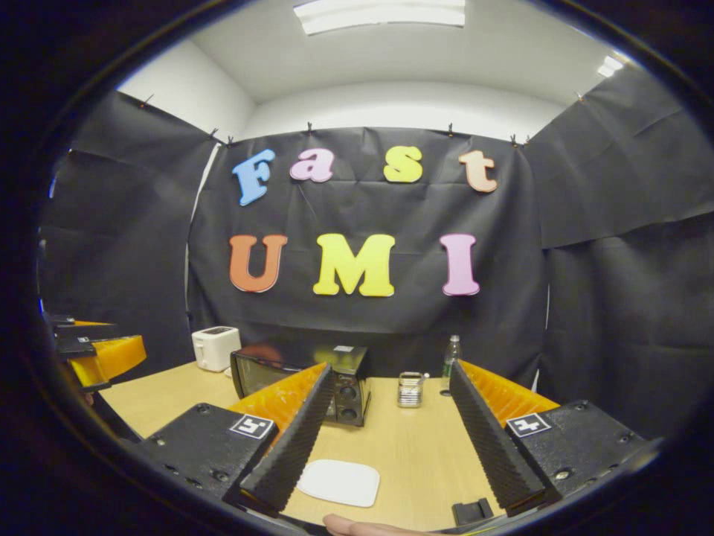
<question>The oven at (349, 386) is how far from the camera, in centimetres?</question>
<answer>49.0 cm</answer>
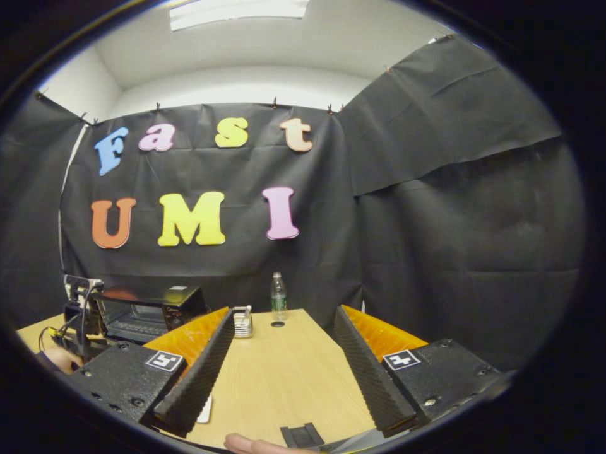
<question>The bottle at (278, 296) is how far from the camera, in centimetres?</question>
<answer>76.3 cm</answer>
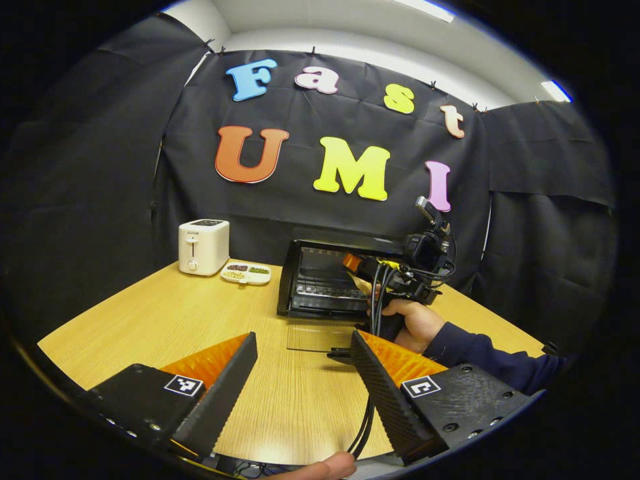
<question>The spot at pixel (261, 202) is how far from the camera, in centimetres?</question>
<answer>82.1 cm</answer>
